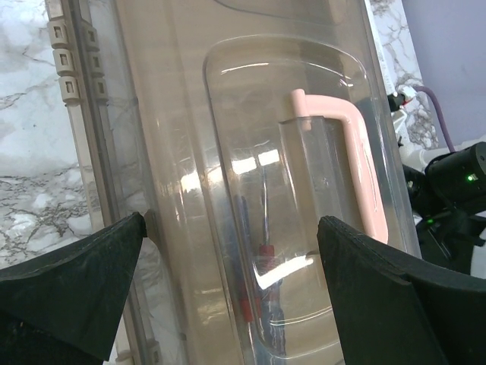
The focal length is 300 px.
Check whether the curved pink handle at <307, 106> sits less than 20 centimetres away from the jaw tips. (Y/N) Y
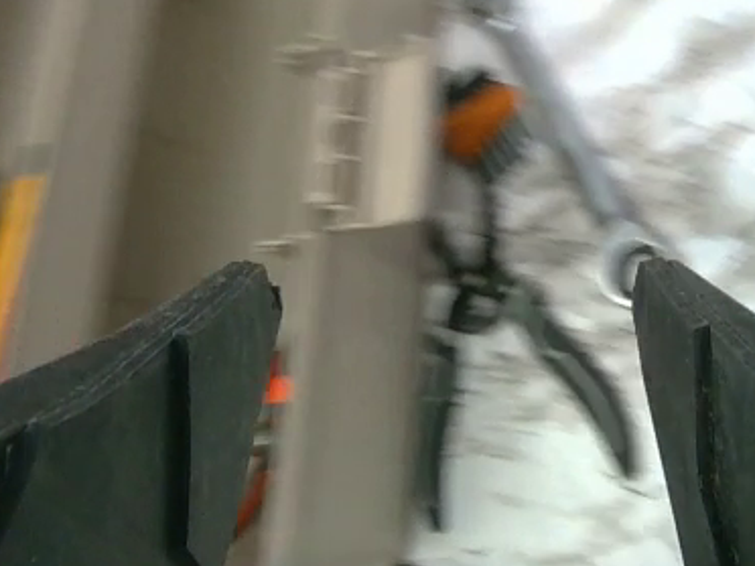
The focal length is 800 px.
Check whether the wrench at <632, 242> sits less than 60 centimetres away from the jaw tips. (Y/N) Y
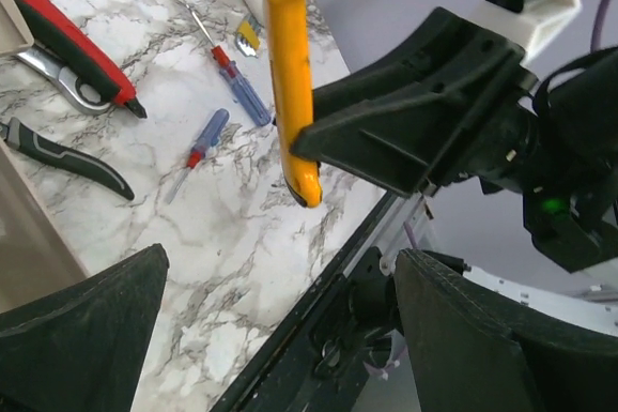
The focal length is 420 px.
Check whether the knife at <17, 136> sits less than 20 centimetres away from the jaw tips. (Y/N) N
